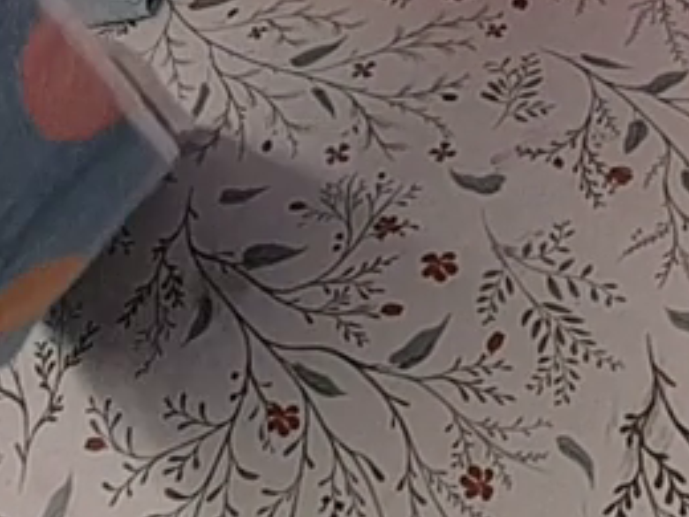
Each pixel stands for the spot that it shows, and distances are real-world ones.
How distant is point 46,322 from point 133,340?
0.191 feet

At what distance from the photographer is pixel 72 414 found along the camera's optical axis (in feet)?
1.34

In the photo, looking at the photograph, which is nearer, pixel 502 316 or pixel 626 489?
pixel 626 489

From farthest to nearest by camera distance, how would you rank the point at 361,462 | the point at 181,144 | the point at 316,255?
1. the point at 181,144
2. the point at 316,255
3. the point at 361,462

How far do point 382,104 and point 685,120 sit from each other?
6.12 inches

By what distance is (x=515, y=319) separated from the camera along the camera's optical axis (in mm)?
370

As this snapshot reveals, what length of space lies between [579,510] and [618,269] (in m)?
0.11

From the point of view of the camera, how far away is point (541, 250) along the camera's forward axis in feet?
1.27

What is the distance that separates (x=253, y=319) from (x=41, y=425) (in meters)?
0.12

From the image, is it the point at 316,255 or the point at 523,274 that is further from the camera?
the point at 316,255

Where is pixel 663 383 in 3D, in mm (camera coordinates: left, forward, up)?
(-124, 334, -49)

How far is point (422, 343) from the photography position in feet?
1.24

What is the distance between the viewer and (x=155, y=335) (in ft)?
1.38

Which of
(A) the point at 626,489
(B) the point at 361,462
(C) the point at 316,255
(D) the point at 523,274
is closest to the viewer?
(A) the point at 626,489

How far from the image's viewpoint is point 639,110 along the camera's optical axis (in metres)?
0.42

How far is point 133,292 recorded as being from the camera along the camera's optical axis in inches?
17.32

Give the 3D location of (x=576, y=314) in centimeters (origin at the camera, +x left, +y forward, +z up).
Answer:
(-9.6, 36.4, -2.3)

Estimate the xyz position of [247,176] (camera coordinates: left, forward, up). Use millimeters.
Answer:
(50, 466, 42)

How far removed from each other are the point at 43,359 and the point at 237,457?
12.6 cm

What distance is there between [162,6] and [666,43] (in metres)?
0.33

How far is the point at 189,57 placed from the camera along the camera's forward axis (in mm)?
545

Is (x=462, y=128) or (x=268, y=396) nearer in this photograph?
(x=268, y=396)

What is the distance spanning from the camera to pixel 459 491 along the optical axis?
333 mm
